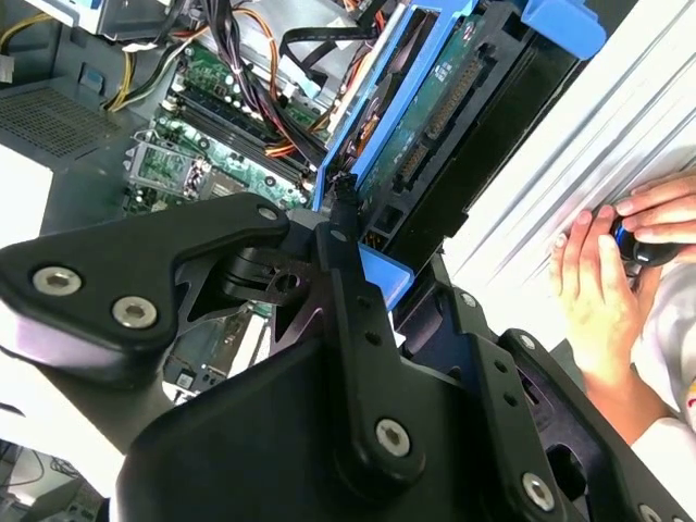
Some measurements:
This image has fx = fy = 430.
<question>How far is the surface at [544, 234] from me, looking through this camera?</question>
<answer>~0.474 metres.</answer>
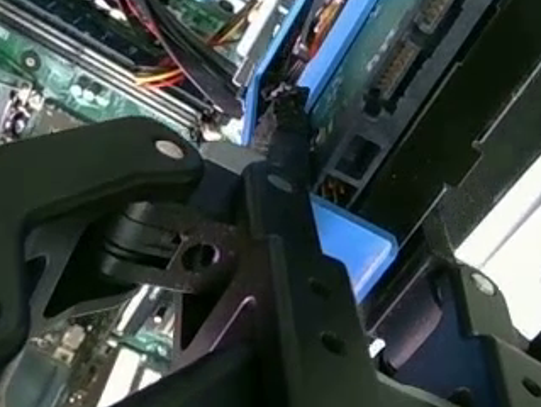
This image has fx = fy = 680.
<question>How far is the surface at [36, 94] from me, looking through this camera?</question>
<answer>~0.400 metres.</answer>
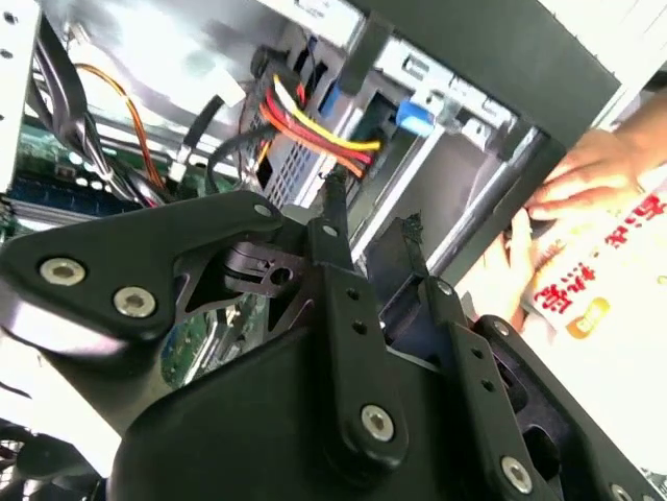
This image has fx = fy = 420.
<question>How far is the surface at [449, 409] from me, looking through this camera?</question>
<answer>~0.081 metres.</answer>
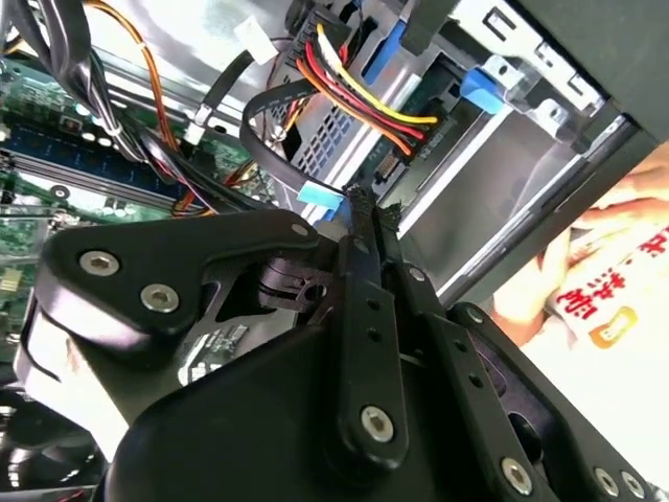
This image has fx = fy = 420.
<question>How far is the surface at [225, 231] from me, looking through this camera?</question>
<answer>~0.096 metres.</answer>
